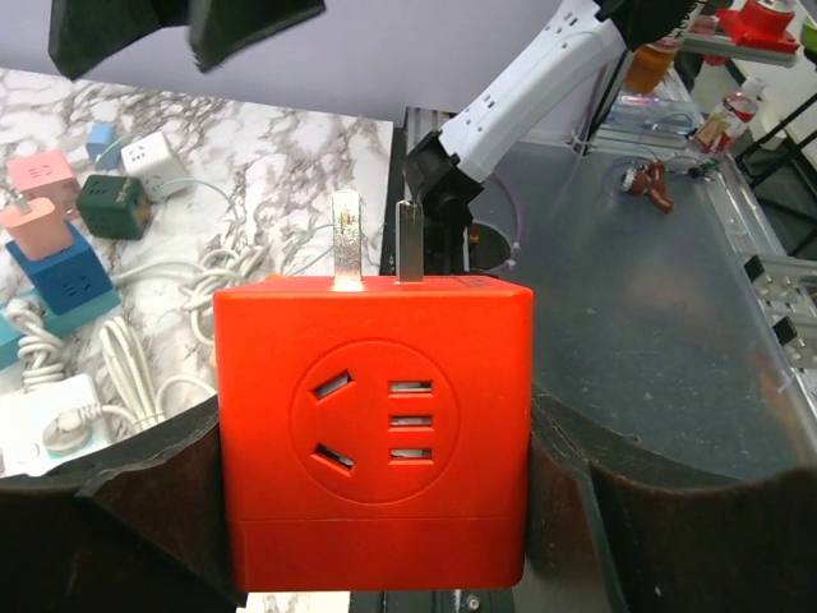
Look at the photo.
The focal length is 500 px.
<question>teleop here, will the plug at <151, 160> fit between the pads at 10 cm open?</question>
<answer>yes</answer>
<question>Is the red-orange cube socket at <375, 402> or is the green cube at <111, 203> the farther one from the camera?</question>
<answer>the green cube</answer>
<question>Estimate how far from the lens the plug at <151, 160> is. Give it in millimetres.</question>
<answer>608 mm</answer>
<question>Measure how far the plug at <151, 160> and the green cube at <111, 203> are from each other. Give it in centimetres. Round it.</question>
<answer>8 cm</answer>
